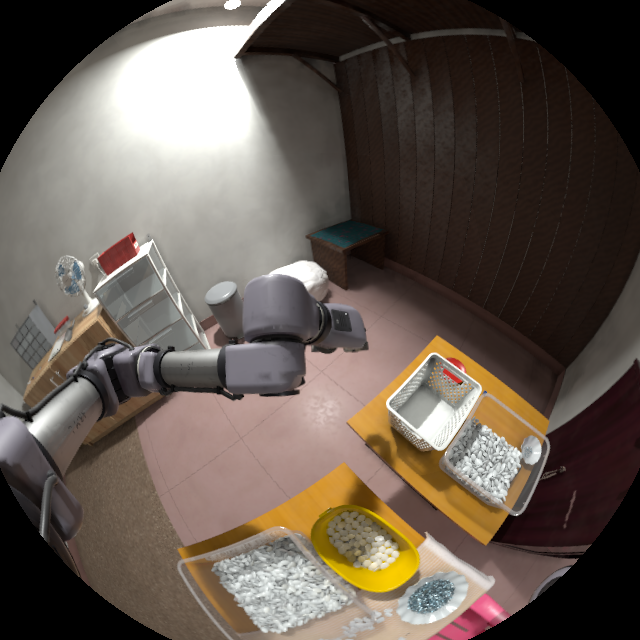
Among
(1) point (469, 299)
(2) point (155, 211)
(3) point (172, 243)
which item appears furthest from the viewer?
(1) point (469, 299)

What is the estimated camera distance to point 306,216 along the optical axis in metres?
1.681

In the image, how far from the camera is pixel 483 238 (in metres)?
1.029

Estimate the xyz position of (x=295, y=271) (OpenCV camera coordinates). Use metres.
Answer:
(-0.182, -0.361, 1.548)

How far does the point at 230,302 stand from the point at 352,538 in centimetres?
136.8

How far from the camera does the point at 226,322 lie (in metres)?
1.391

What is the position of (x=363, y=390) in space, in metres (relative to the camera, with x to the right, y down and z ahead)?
(0.239, 0.388, 1.109)

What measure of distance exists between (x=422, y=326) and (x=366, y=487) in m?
1.219

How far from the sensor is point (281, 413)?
3.496 ft

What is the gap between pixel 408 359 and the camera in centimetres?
120.6

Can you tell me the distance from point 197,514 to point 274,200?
6.898 ft

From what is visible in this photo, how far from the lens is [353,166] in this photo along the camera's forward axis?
1.547 meters

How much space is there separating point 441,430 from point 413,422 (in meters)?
0.081

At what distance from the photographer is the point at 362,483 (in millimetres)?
388

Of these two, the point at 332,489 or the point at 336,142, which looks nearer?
the point at 332,489

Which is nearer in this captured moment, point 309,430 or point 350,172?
point 309,430

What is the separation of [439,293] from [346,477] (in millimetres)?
1626

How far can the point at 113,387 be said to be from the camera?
20.1 centimetres

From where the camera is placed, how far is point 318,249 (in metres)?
1.765

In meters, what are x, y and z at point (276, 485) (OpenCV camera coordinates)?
(-0.206, 0.785, 0.780)

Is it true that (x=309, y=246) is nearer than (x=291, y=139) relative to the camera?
No

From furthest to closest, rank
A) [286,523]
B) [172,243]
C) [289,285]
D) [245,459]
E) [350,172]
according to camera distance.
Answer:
[350,172]
[172,243]
[245,459]
[286,523]
[289,285]

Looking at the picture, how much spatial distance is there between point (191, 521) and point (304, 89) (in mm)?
2918
